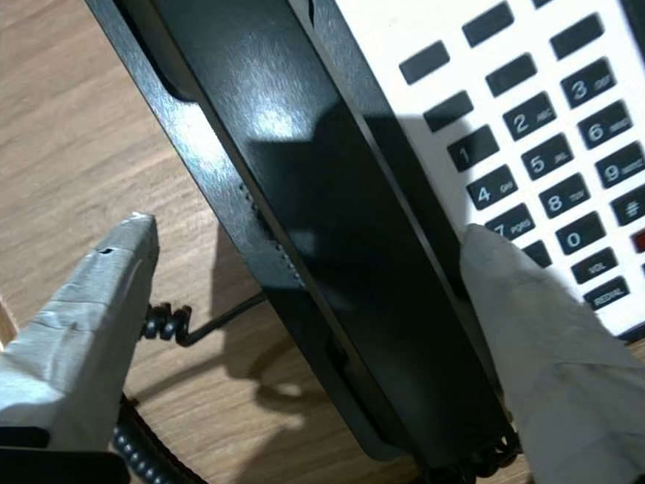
Tell me how far into the scene point <529, 80> sits, measured from the camera. -> Looks like 6.6 in.
Tell me the distance from the viewpoint to point <342, 128>. -> Estimated at 5.5 in.
Length of the straight line joining point <529, 80> and point <403, 359>? -> ~4.0 in
Estimate depth: point <263, 419>. -> 9.2 in from the camera.
Checking: how far is point <434, 367> from my camera right now? -> The depth is 6.2 in.
Tell me if point <301, 72> is beyond 8 in from the camera. -> no
Work out how far point <403, 359> is from the camera's viewpoint. -> The camera is 6.2 in from point <403, 359>.
What depth does the camera see point <24, 361> at? -> 3.2 in or so.
